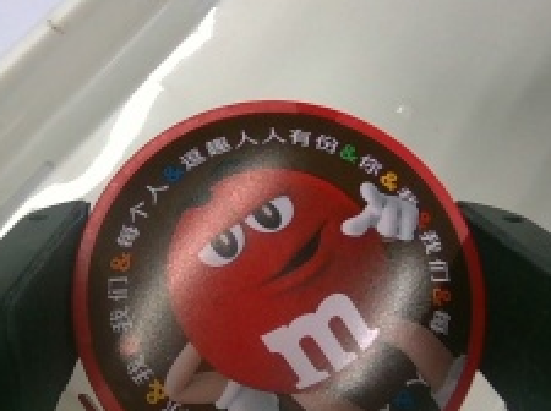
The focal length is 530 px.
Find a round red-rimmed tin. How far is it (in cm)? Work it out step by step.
Position in the image: (280, 289)
Endpoints: (74, 303), (483, 303)
Size in the image = 483 - 74 = 409 px
Real size: about 6.8 cm
Depth = focal length * real size / size in the image = 530 * 6.8 / 409 = 8.8 cm
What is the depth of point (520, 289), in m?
0.08
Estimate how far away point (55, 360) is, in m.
0.09
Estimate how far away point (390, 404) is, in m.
0.08
